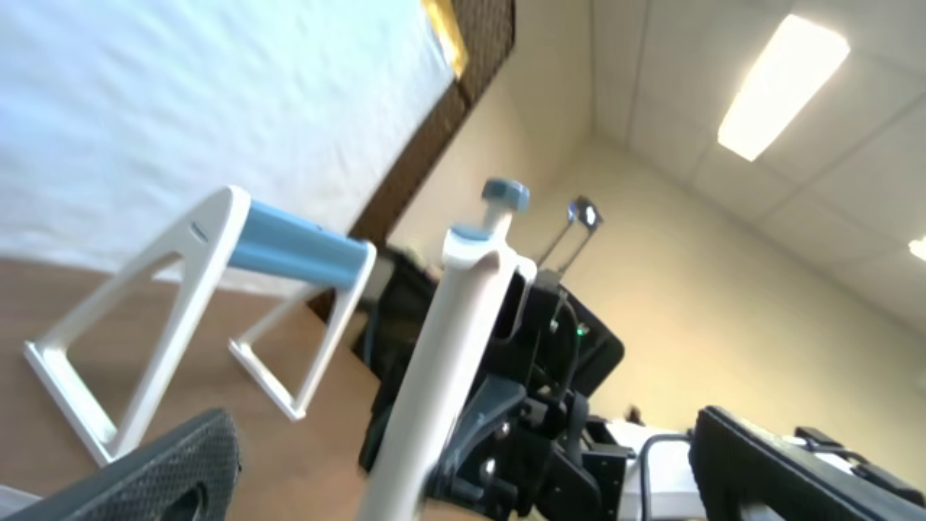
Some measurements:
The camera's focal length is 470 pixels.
> How far ahead along the tool axis is the pipette at (449, 361) from the TCP?
A: 106 millimeters
B: 64 millimeters
B
> How far do the fingertips need to slide left or right to match up with the pipette at (449, 361)?
left by 6 millimeters
